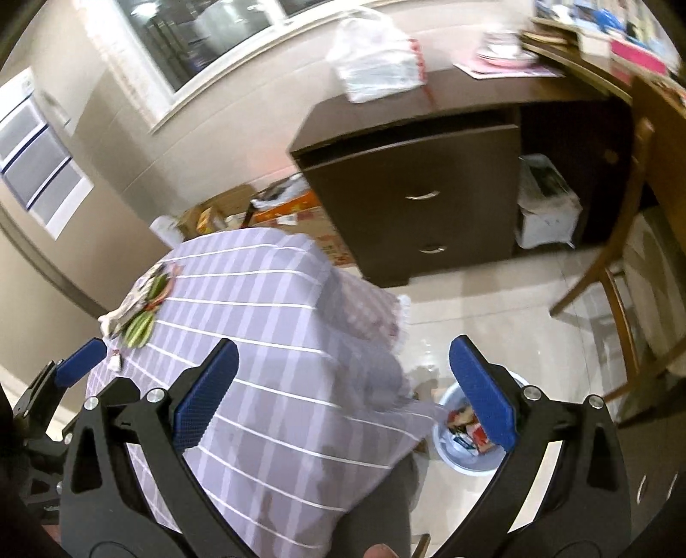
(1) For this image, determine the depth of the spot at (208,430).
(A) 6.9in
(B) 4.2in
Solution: (A)
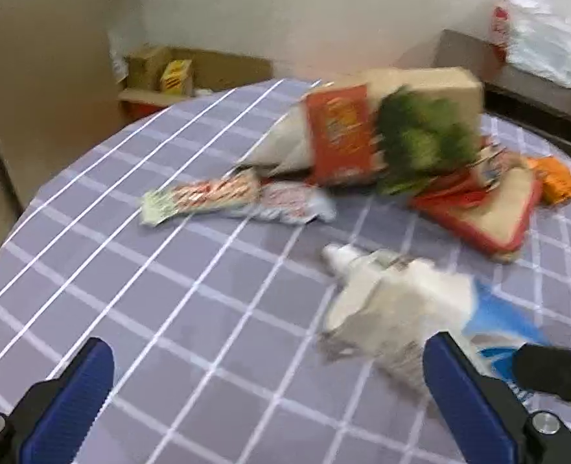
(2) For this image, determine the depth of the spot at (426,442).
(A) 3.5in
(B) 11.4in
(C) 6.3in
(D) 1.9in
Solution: (C)
